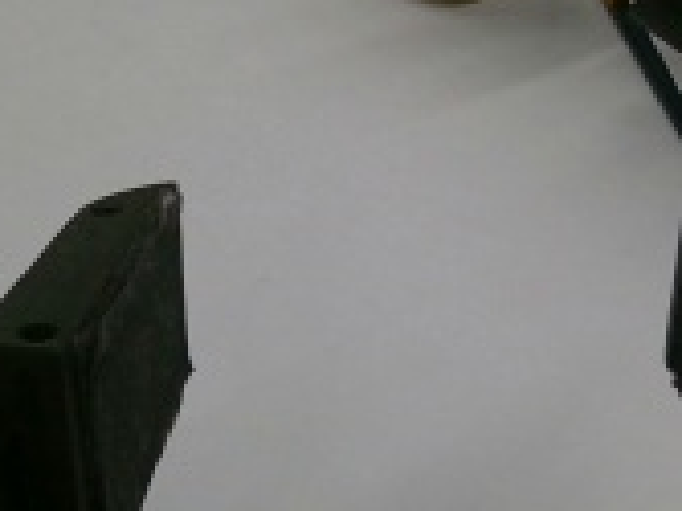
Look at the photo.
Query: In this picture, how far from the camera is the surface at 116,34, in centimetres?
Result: It's 30.9 centimetres away.
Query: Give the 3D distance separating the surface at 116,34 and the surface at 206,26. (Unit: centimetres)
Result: Just about 3.1 centimetres.
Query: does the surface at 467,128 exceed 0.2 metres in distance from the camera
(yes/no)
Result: Yes
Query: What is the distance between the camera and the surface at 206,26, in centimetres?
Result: 31.7 centimetres.
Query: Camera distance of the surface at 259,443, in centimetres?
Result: Depth: 18.7 centimetres.
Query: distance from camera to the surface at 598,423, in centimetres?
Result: Around 19.7 centimetres.
